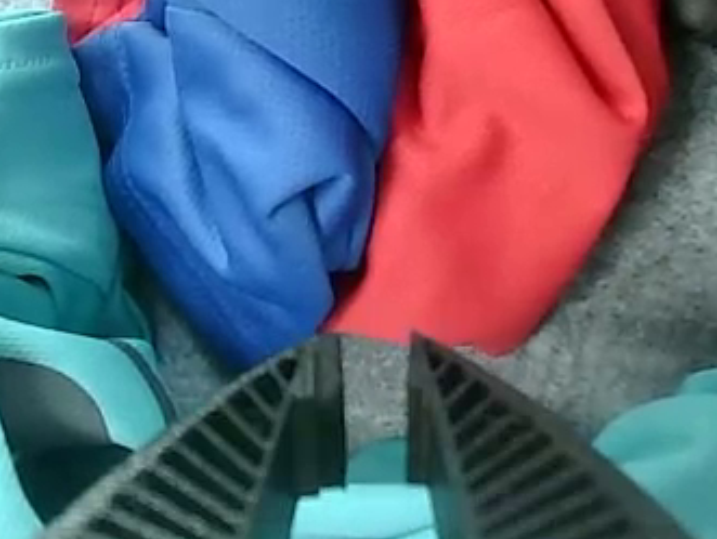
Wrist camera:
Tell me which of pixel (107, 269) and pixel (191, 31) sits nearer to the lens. Pixel (191, 31)
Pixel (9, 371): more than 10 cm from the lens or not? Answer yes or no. Yes
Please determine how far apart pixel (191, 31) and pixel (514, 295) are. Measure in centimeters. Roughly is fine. Approx. 8 cm
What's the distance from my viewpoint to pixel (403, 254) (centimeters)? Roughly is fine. Approx. 19 cm
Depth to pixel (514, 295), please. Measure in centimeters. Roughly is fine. Approx. 20 cm
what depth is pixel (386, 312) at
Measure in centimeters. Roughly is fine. Approx. 20 cm
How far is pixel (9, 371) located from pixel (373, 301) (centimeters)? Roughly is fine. Approx. 7 cm
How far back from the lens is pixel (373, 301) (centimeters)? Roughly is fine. Approx. 20 cm
